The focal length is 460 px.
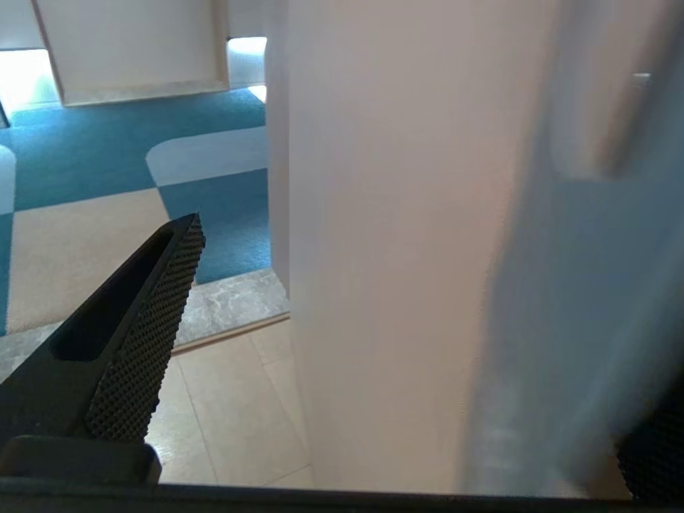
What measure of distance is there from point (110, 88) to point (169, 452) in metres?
2.372

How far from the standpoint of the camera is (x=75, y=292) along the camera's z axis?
1.397 m

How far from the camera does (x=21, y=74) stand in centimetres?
242.9

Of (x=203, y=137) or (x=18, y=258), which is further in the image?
(x=203, y=137)

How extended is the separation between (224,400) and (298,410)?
0.190 meters

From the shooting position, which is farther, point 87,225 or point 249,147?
point 249,147

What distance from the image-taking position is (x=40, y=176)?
1.945m

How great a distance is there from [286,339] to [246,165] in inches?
42.88

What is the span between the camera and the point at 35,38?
236.6 centimetres

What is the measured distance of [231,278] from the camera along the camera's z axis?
4.879 ft

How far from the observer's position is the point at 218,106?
2.698m

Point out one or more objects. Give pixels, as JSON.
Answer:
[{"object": "sign", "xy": [591, 306]}]

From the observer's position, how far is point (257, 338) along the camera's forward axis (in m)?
1.310

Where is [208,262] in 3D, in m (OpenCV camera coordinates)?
(-0.457, 0.021, 1.557)

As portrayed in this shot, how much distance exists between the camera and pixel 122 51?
2604 mm

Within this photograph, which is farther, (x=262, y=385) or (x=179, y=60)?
(x=179, y=60)

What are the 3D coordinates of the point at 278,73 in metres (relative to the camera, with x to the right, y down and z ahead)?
(-0.144, -0.409, 1.025)

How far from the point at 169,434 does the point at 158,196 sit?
43.46 inches
